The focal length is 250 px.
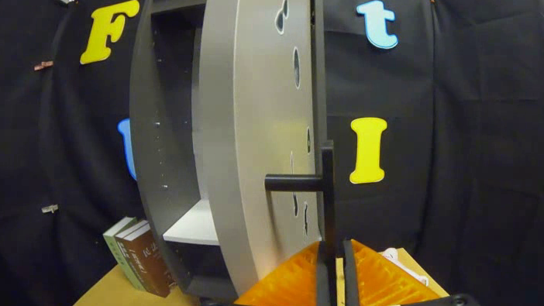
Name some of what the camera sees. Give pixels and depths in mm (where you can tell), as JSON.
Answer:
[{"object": "cabinet", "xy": [160, 115], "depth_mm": 537}, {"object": "white shelf", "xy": [194, 228], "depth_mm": 567}, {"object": "dark bar handle", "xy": [327, 193]}]

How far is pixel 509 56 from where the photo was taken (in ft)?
1.739

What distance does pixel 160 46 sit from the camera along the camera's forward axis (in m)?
0.506

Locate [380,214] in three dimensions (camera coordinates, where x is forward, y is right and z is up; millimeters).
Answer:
(1012, 461, -323)

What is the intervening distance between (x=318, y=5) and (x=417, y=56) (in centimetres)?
74.7

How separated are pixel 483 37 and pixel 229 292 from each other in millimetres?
1295

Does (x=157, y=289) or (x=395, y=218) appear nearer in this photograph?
(x=157, y=289)

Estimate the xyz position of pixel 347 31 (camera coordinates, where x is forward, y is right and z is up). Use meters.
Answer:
(0.887, 0.284, 0.567)

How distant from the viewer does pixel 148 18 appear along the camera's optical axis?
1.396ft

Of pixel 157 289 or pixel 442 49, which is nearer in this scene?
pixel 157 289

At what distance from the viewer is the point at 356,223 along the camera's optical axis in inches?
40.71

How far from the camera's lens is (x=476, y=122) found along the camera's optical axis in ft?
2.373

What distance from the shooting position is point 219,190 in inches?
4.31

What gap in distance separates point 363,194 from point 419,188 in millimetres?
260

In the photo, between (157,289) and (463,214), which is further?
(463,214)

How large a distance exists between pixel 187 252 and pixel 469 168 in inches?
40.62

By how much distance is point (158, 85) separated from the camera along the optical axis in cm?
51.5

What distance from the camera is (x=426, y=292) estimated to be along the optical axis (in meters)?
0.070
